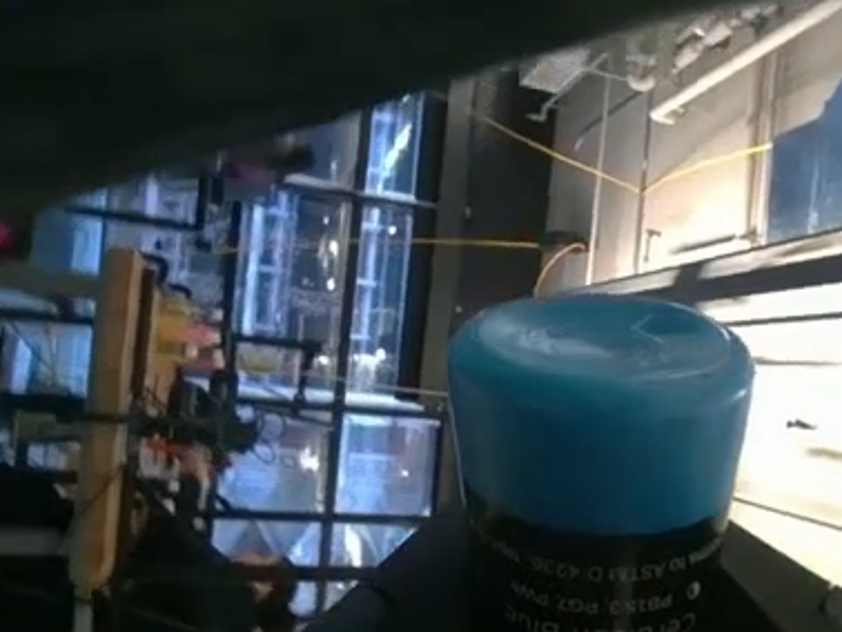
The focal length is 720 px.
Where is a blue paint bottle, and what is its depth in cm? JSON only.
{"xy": [600, 381], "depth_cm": 7.1}
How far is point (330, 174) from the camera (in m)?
3.973
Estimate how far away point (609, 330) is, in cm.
8.0
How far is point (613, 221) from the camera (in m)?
4.030
